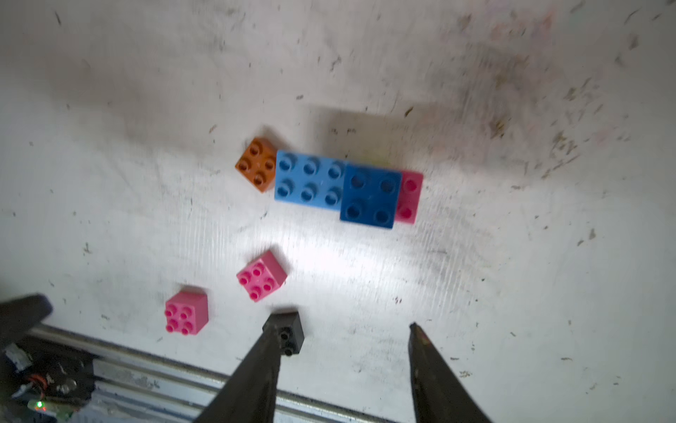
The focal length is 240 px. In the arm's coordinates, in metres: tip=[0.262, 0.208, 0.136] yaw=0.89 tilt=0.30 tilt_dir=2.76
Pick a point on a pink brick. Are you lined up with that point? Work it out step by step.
Pink brick: pixel (411, 197)
Going straight down, the gripper lands at: (358, 238)
Offset right in the picture ~ 0.037 m
Offset up in the picture ~ 0.044 m
Picture right, in the arm's axes = (cos(yaw), sin(yaw)) = (cos(0.89), sin(0.89)) = (0.629, 0.777)
Picture up, in the arm's axes = (-sin(yaw), cos(yaw)) = (-0.777, 0.629)
Move = offset right * picture right + offset up * picture up = 0.037 * (0.629, 0.777) + 0.044 * (-0.777, 0.629) = (-0.011, 0.056) m
New position = tip + move = (0.262, 0.208) + (-0.011, 0.056) = (0.251, 0.264) m
Distance to move = sqrt((-0.011)**2 + 0.056**2) = 0.057 m
Lined up (within 0.02 m)? 0.057 >= 0.02, so no
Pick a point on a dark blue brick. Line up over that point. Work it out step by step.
Dark blue brick: pixel (369, 196)
Going straight down, the gripper lands at: (358, 238)
Offset right in the picture ~ 0.008 m
Offset up in the picture ~ 0.048 m
Picture right, in the arm's axes = (cos(yaw), sin(yaw)) = (cos(0.89), sin(0.89)) = (0.629, 0.777)
Picture up, in the arm's axes = (-sin(yaw), cos(yaw)) = (-0.777, 0.629)
Move = offset right * picture right + offset up * picture up = 0.008 * (0.629, 0.777) + 0.048 * (-0.777, 0.629) = (-0.032, 0.036) m
New position = tip + move = (0.262, 0.208) + (-0.032, 0.036) = (0.230, 0.244) m
Distance to move = sqrt((-0.032)**2 + 0.036**2) = 0.048 m
Already lined up (within 0.02 m)? 0.048 >= 0.02, so no
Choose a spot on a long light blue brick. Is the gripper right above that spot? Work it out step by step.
Long light blue brick: pixel (309, 179)
Going straight down, the gripper lands at: (358, 238)
Offset right in the picture ~ -0.031 m
Offset up in the picture ~ 0.054 m
Picture right, in the arm's axes = (cos(yaw), sin(yaw)) = (cos(0.89), sin(0.89)) = (0.629, 0.777)
Picture up, in the arm's axes = (-sin(yaw), cos(yaw)) = (-0.777, 0.629)
Move = offset right * picture right + offset up * picture up = -0.031 * (0.629, 0.777) + 0.054 * (-0.777, 0.629) = (-0.061, 0.010) m
New position = tip + move = (0.262, 0.208) + (-0.061, 0.010) = (0.201, 0.218) m
Distance to move = sqrt((-0.061)**2 + 0.010**2) = 0.062 m
Lined up (within 0.02 m)? 0.062 >= 0.02, so no
